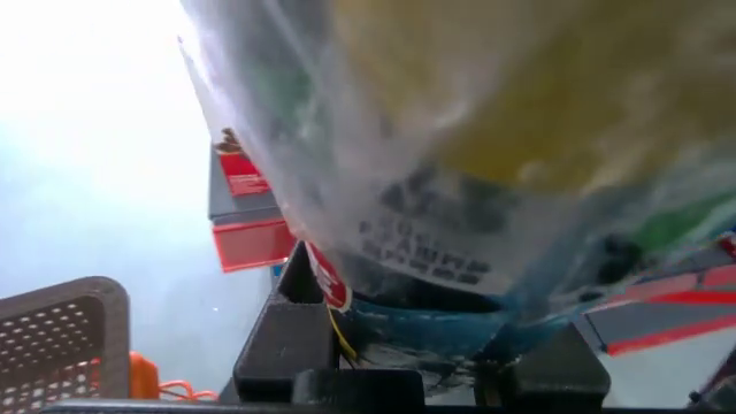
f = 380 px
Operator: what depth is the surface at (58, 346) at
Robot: 32 cm.
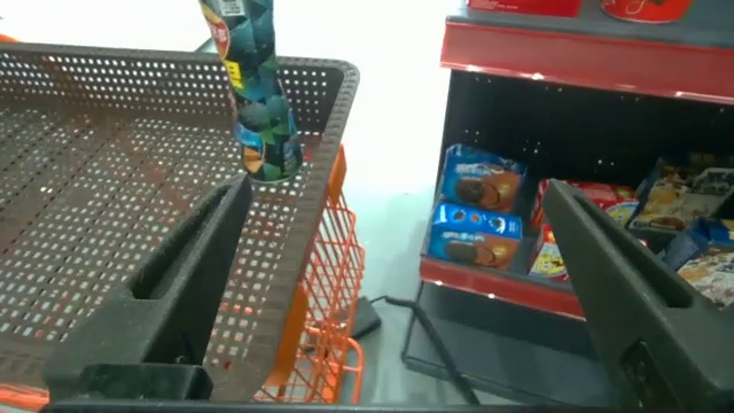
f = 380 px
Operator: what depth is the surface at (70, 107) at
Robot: 47 cm.
